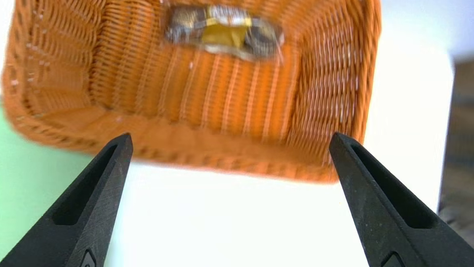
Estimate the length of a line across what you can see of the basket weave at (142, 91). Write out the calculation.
Actual size ≈ 29.9 cm
Opposite edges: (3, 91), (370, 91)
Size in the image = 370 − 3 = 367 px
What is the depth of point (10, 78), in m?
0.196
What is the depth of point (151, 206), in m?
0.299
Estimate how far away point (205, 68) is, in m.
0.305
